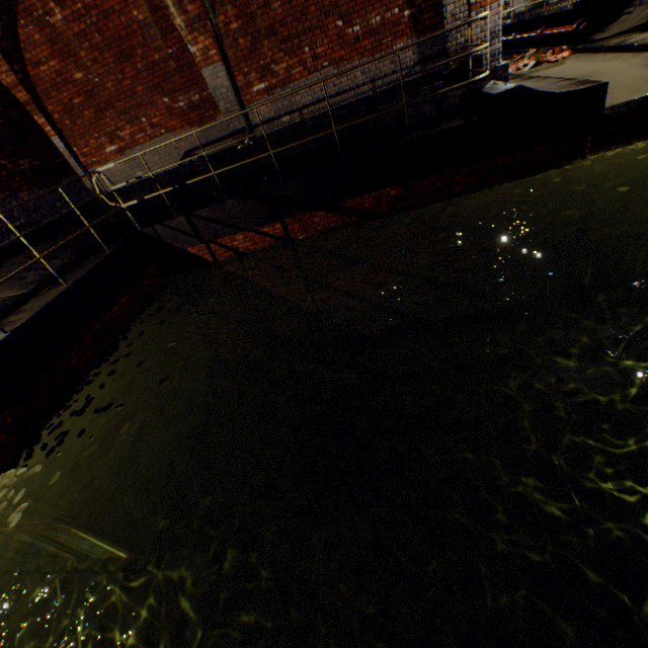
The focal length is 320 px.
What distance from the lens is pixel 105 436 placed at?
5.58 meters

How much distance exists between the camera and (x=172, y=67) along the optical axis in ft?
23.7

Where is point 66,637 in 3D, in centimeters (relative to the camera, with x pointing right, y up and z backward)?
(-461, -560, -579)

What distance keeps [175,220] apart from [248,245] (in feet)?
5.29

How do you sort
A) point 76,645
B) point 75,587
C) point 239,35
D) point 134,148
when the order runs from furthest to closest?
1. point 134,148
2. point 239,35
3. point 75,587
4. point 76,645

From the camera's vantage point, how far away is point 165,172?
8.56m

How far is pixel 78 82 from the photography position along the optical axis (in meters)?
7.52

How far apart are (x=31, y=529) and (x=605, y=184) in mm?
12044

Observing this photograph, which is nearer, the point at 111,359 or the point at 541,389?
the point at 111,359

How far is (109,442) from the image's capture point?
5.63m

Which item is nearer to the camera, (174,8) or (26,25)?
(174,8)

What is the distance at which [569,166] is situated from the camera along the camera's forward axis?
5.77 m

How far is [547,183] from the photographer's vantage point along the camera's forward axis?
615 centimetres

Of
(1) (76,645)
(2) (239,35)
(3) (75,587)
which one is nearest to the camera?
(1) (76,645)

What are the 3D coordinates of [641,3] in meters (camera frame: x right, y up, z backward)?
(7.51, 7.58, -7.67)

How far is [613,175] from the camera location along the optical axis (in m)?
6.16

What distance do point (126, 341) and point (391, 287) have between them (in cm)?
583

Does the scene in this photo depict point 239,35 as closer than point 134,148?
Yes

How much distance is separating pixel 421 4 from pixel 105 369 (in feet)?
30.1

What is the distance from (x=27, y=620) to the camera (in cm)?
620

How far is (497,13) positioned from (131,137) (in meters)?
8.60

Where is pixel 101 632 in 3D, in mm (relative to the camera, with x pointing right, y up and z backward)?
(-3885, -5390, -5664)

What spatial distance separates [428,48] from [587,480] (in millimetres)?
8789
